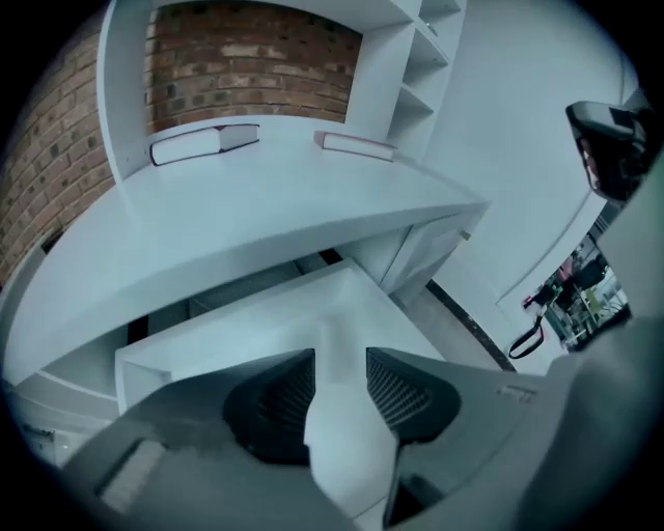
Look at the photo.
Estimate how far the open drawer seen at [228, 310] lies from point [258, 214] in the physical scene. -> 12.8 cm.
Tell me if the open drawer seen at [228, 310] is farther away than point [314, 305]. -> No.
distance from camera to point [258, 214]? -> 7.7 cm.
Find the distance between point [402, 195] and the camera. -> 13.5 cm.
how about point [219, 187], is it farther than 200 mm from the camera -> No.
